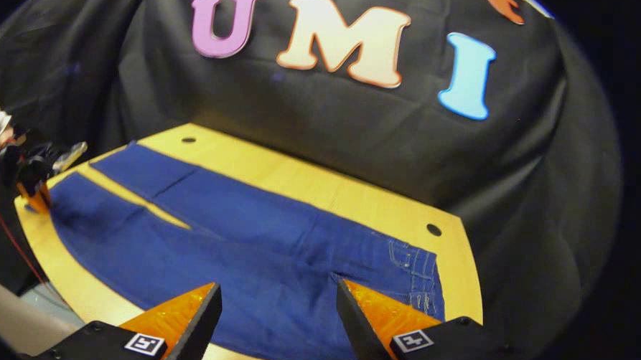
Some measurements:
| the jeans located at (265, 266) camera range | 35.2 cm. |
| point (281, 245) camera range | 40.8 cm. |
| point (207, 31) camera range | 51.0 cm. |
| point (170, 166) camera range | 54.4 cm. |
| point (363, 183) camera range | 74.6 cm. |
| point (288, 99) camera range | 62.7 cm. |
